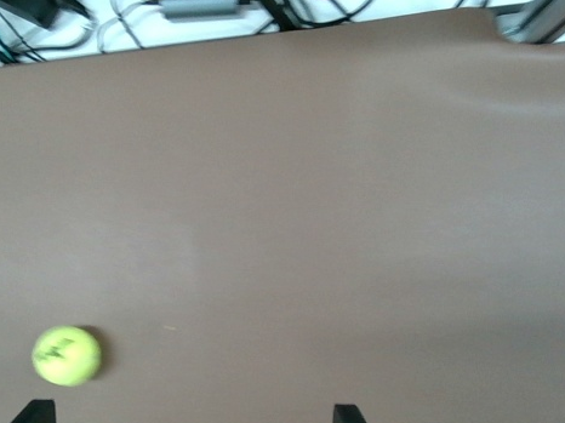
Quick check: width of the ball (millimeters)? Leave out the unit. 77
